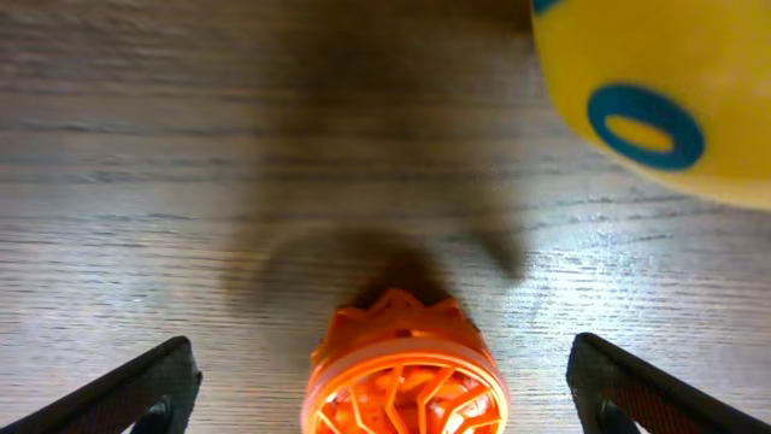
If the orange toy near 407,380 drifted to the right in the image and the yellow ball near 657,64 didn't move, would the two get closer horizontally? Yes
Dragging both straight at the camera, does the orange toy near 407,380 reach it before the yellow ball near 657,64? No
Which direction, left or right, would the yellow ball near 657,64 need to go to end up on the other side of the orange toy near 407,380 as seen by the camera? Left
